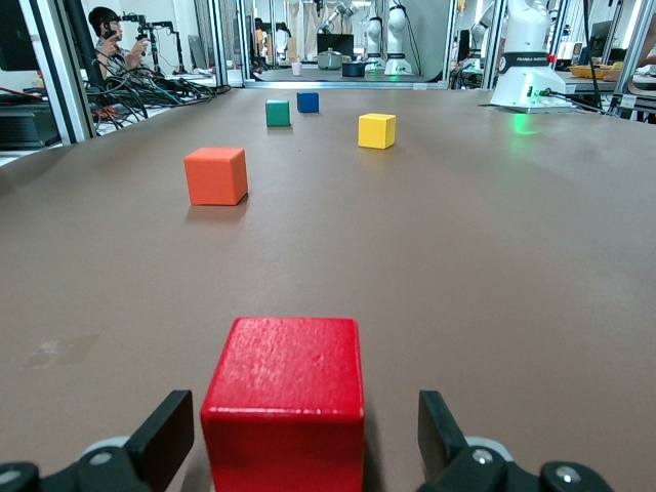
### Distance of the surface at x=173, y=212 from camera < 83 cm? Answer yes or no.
yes

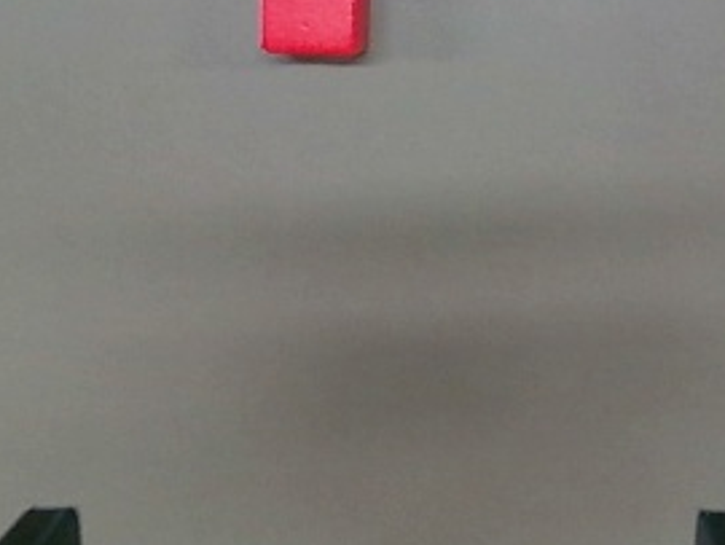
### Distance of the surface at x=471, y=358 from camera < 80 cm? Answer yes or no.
yes

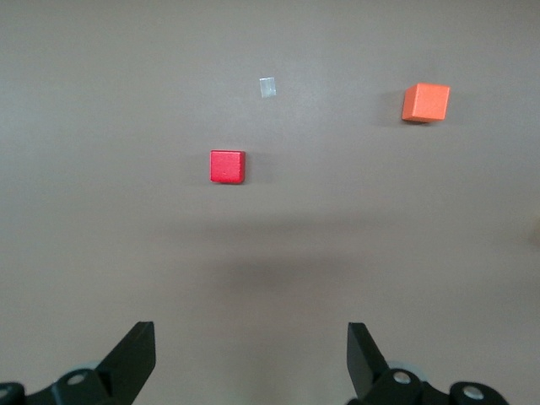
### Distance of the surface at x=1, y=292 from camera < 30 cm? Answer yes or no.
no

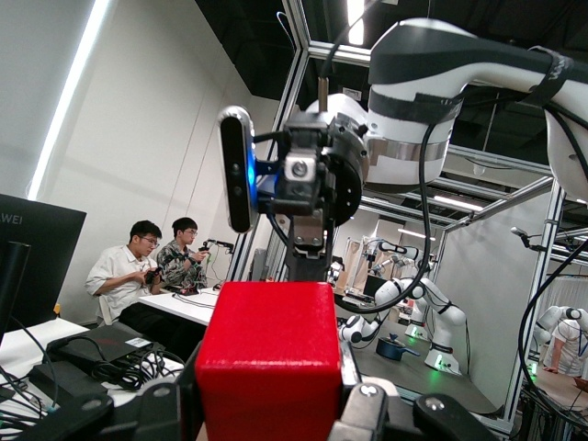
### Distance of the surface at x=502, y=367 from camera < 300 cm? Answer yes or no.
yes

